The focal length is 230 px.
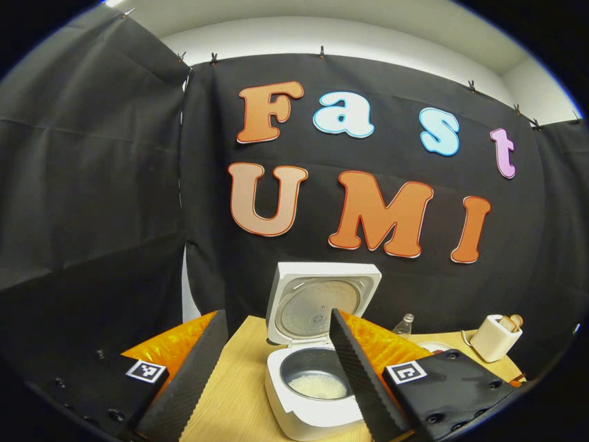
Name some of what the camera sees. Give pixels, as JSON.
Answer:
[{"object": "white rice cooker", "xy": [311, 415]}]

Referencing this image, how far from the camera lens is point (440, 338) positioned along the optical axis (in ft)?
2.16

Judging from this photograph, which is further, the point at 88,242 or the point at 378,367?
the point at 88,242

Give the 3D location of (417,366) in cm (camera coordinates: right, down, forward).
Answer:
(5.5, 7.0, 6.4)

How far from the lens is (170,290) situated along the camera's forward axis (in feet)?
2.57

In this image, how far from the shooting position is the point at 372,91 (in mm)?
719

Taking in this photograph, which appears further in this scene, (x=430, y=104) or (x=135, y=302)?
(x=430, y=104)

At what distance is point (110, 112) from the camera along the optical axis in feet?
1.39

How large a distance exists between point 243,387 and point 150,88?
1212mm

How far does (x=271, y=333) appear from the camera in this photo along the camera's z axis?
396 millimetres

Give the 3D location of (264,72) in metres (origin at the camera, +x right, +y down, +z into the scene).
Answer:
(-0.117, -0.771, 0.790)

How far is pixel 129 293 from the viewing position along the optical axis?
53.8 centimetres

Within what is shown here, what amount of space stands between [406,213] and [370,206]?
0.14 metres

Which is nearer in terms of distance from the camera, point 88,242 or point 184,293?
point 88,242

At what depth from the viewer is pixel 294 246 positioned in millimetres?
818

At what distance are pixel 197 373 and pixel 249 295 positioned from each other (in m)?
0.89

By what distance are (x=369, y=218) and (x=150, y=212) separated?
2.584 feet

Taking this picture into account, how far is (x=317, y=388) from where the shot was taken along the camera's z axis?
381 millimetres
